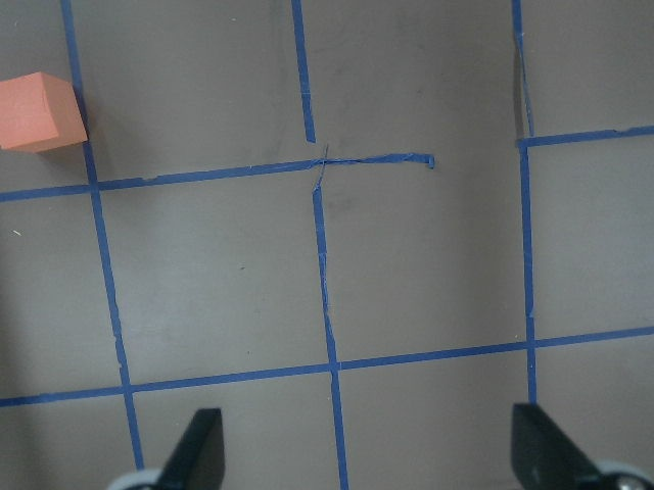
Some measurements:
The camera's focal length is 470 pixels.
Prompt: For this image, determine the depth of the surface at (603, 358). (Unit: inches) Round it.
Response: It's about 23 in away.

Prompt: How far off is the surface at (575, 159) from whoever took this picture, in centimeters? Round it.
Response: It's 54 cm away.

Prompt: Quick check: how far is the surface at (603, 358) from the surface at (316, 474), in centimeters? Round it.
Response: It's about 38 cm.

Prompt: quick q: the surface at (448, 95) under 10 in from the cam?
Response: No.

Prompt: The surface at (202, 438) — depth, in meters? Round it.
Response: Its depth is about 0.13 m.

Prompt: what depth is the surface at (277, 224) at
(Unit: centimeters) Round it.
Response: 54 cm.

